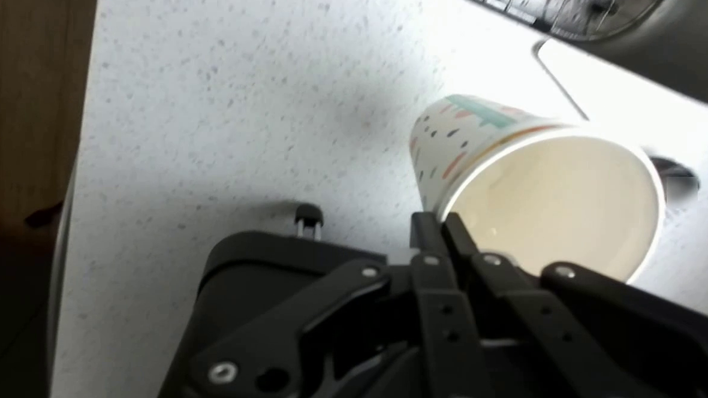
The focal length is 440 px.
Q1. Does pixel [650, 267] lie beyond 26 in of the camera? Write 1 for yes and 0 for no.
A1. 0

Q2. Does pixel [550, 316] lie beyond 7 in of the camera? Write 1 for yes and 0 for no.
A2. 0

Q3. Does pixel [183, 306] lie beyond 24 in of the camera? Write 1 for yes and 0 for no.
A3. 0

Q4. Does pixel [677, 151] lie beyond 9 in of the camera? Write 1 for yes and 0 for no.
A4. 1

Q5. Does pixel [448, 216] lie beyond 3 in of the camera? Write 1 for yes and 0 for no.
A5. 1

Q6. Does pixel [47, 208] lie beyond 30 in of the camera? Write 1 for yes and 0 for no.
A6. 1

